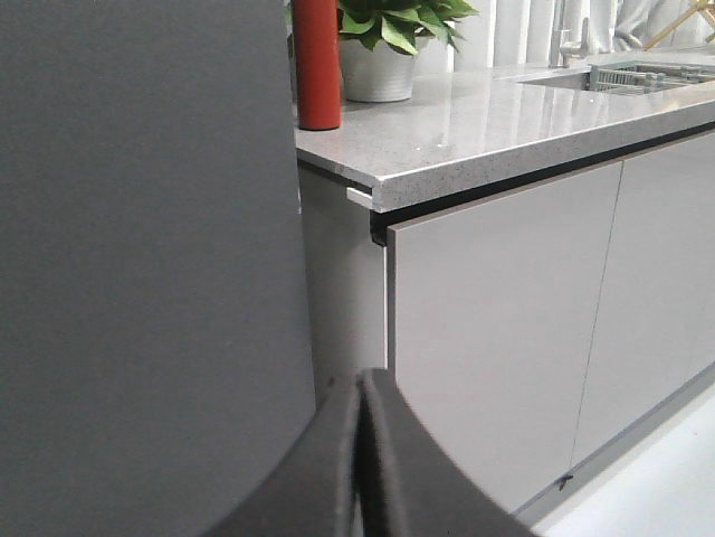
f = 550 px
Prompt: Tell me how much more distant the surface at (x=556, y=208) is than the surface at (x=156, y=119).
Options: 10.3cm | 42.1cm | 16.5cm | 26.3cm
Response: 42.1cm

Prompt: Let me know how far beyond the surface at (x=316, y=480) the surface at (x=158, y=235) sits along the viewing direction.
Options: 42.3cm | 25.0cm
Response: 42.3cm

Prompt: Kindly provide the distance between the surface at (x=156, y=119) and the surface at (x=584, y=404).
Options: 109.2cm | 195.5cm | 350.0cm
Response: 109.2cm

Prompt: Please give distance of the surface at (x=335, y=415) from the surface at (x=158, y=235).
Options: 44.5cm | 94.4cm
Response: 44.5cm

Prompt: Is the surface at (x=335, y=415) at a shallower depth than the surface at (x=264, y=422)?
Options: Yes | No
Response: Yes

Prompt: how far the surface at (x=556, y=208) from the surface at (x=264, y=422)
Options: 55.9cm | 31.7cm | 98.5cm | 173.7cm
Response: 55.9cm

